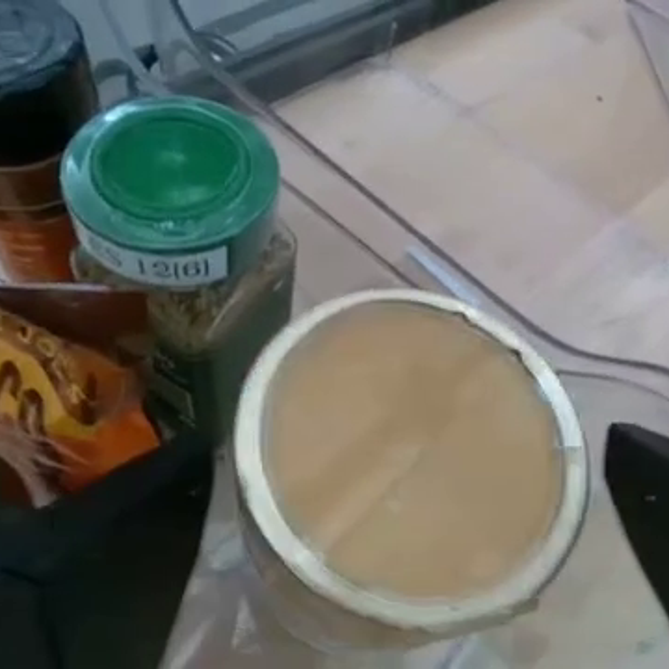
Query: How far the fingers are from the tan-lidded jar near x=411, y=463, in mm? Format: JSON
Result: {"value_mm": 7}
